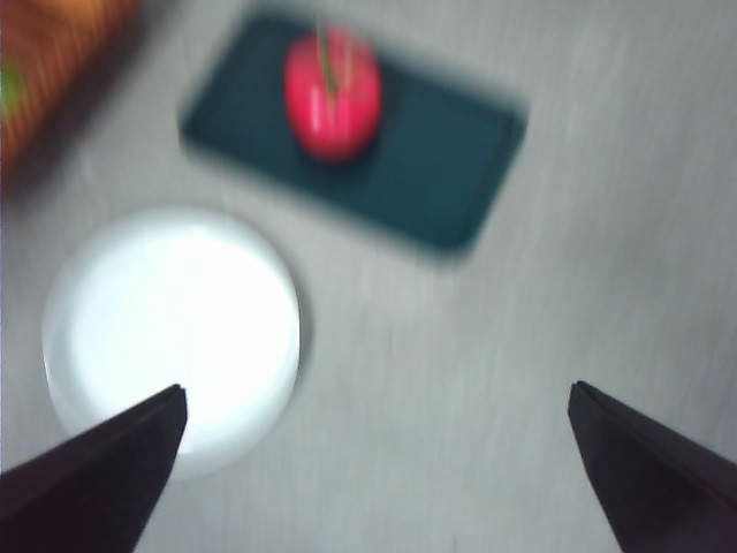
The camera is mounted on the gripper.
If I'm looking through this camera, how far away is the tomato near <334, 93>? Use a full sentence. In camera coordinates, the tomato near <334, 93> has a depth of 36.8 centimetres.
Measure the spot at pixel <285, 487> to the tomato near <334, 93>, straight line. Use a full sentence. From the spot at pixel <285, 487> to the tomato near <334, 93> it is 28.8 centimetres.
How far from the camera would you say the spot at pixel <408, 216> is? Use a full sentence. From the viewpoint of this photo, the spot at pixel <408, 216> is 42.3 centimetres away.
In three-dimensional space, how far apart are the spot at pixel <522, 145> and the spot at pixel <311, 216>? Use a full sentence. The vector from the spot at pixel <522, 145> to the spot at pixel <311, 216> has a length of 18.8 centimetres.
